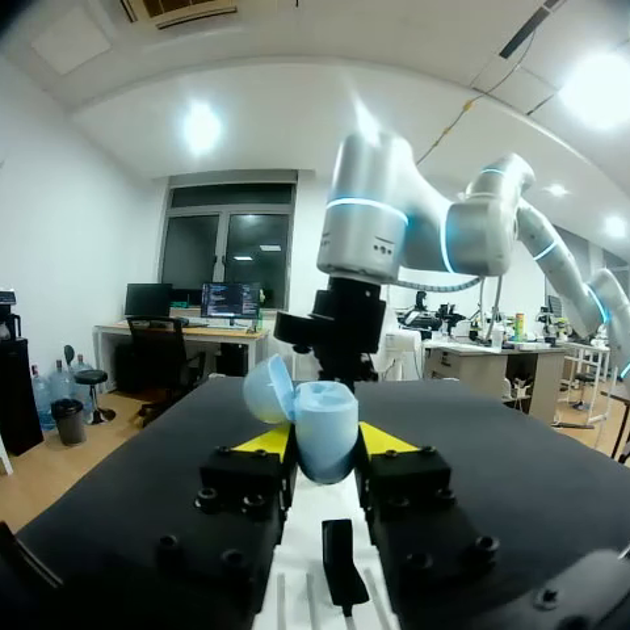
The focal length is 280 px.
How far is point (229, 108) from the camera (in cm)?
155.3
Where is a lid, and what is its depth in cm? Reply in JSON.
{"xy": [267, 390], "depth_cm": 11.6}
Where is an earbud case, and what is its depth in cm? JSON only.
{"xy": [323, 423], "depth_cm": 11.0}
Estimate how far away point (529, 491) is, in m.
0.194
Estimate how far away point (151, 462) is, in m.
0.247
